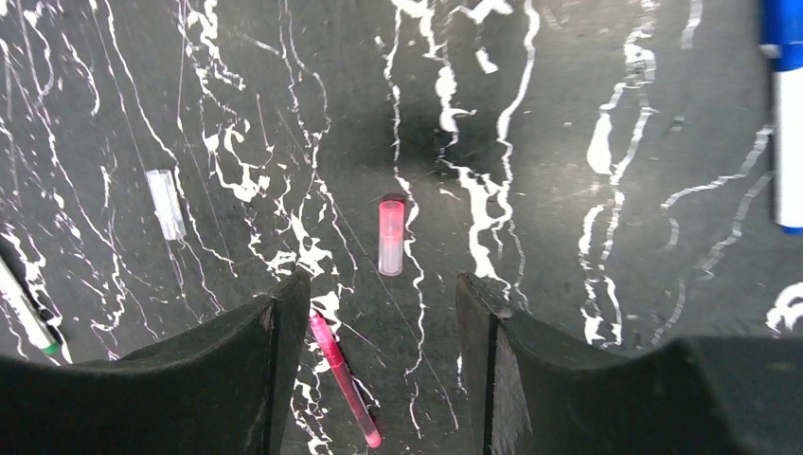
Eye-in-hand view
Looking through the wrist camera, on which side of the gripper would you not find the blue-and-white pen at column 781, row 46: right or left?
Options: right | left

left

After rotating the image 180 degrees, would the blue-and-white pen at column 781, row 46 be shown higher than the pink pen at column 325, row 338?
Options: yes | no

no

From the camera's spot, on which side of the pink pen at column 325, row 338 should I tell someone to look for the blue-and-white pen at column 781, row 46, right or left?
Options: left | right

right

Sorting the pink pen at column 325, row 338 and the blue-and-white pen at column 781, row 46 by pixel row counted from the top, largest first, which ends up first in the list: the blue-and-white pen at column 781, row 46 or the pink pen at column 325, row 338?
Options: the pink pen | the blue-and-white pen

the pink pen

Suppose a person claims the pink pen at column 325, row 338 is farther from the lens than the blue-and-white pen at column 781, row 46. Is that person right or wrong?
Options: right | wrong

right

